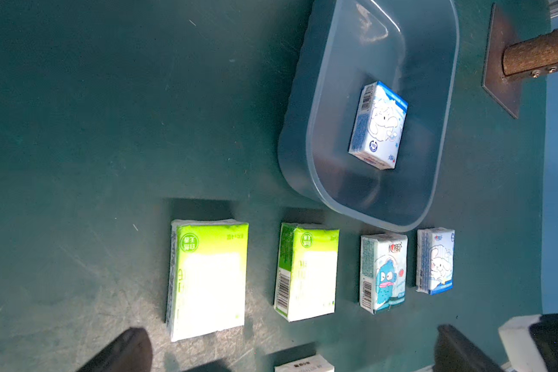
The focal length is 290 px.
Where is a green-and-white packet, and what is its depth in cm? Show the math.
Pixel: (206, 279)
Opposite edges: (170, 279), (246, 282)
Size in pixels = √((246 - 170)² + (282 - 279)²) = 76 px
True size ≈ 5.3 cm
Depth = focal length × true size / size in pixels = 290 × 5.3 / 76 = 20.2 cm
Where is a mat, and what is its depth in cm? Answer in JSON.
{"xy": [19, 111], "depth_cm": 16.5}
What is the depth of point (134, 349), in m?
0.084
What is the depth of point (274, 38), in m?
0.254
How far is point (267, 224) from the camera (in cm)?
25.3
